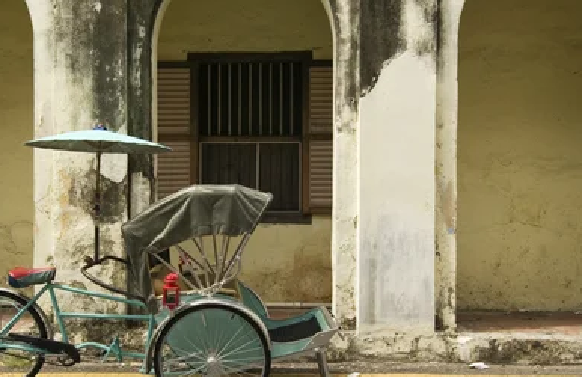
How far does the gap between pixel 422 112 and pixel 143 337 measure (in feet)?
10.3

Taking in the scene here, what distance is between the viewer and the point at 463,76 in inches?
362

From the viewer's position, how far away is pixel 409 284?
725cm

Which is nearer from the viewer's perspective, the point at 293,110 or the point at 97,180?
the point at 97,180

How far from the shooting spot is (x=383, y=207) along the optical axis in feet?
23.8

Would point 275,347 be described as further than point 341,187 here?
No

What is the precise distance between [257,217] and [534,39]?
15.5ft

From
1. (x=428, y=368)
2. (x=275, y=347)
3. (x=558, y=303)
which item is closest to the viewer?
(x=275, y=347)

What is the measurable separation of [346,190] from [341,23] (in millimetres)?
1475

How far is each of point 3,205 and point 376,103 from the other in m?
4.56

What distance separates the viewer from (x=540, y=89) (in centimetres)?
919

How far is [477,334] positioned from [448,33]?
269 cm

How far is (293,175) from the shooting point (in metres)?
9.54

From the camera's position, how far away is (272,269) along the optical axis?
30.8ft

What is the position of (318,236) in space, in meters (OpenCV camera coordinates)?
(0.32, 0.54, 9.41)

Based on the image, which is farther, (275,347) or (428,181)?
(428,181)

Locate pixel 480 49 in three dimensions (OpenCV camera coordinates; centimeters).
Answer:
(208, -154, 920)

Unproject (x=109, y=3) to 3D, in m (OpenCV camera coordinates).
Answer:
(-1.61, -1.64, 7.26)

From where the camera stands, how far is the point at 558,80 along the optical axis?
9196mm

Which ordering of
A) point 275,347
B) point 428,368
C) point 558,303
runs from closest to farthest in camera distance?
point 275,347, point 428,368, point 558,303

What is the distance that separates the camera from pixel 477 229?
926 cm

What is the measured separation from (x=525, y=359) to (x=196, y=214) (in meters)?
3.30

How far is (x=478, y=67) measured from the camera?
9199 mm
